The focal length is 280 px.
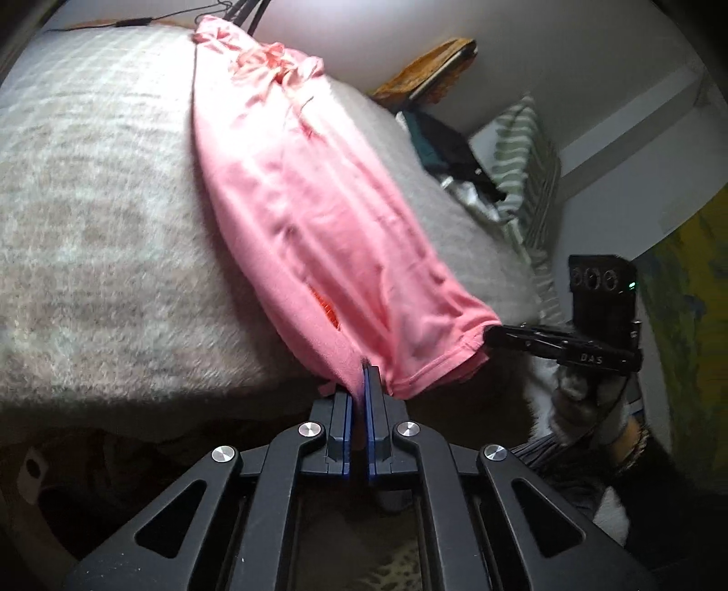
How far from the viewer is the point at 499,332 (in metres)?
0.200

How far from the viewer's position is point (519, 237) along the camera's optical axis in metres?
0.688

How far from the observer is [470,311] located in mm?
220

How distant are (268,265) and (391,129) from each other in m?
0.478

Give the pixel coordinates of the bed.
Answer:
(91, 227)

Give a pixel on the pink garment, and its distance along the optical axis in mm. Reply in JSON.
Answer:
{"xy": [314, 218], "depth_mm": 168}

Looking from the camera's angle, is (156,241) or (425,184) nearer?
(156,241)

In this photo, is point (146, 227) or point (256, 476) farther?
point (146, 227)

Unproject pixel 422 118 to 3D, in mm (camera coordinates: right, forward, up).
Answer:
(139, 497, 398)

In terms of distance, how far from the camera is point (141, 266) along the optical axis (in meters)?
0.096

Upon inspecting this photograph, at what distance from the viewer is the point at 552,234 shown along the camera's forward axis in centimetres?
125.0

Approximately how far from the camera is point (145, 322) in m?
0.089

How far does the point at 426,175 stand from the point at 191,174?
39.3 cm

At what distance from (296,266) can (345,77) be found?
0.622 meters

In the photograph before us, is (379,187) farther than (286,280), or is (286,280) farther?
(379,187)

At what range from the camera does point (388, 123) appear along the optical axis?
0.471 meters

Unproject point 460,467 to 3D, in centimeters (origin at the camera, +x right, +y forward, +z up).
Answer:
(2.9, 6.4, -4.6)

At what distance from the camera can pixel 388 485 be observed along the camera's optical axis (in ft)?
0.215

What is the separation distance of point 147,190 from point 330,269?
11.5cm
